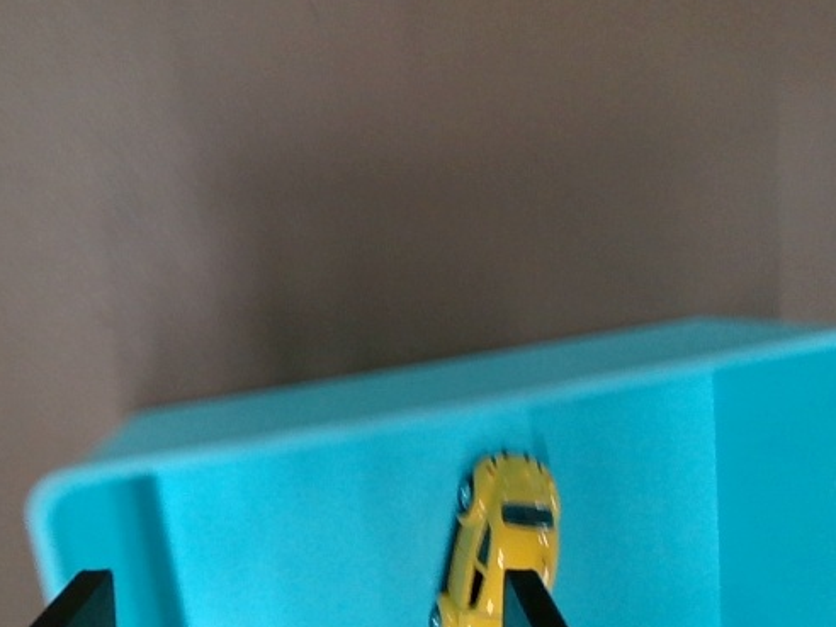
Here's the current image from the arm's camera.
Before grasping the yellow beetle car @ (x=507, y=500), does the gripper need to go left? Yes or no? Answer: No.
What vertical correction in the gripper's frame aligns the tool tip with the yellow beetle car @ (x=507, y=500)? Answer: 0.9 in down.
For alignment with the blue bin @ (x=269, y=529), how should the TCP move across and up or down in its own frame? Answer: 1.2 in left, 1.7 in down.
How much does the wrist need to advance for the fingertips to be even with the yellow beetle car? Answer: 5.1 in.
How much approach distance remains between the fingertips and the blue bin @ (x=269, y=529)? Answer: 5.7 in.
